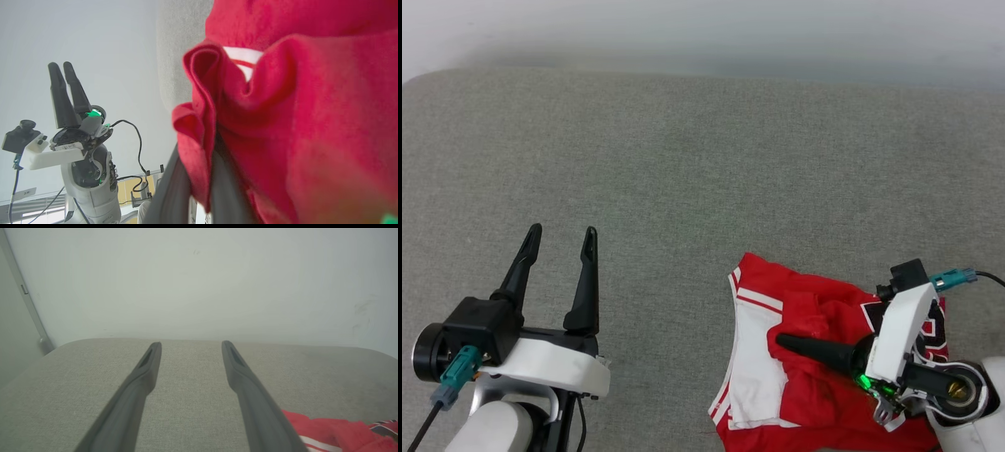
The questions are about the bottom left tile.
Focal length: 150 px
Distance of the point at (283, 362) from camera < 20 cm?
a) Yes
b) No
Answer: b
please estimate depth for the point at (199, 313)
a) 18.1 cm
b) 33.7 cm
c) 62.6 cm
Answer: c
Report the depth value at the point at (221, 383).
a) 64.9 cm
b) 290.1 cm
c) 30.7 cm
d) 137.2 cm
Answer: c
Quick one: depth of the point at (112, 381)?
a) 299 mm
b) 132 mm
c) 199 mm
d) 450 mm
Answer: a
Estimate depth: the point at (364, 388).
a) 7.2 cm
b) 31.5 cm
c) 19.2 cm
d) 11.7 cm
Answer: b
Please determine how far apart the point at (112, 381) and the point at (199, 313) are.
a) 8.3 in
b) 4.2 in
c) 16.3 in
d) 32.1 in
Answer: c
